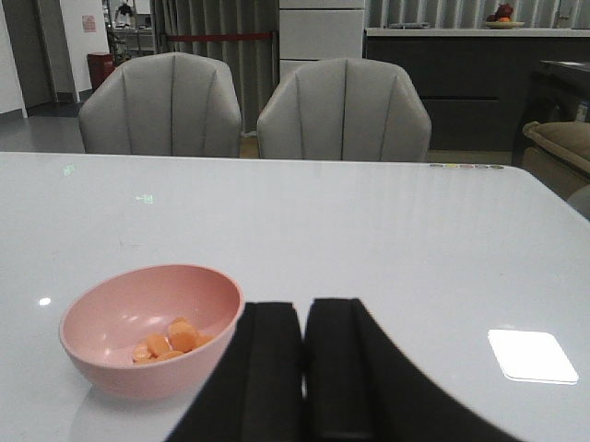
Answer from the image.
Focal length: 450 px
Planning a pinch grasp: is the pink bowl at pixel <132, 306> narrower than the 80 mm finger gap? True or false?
false
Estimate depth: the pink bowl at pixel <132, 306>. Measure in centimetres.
I'd say 39.7 cm.
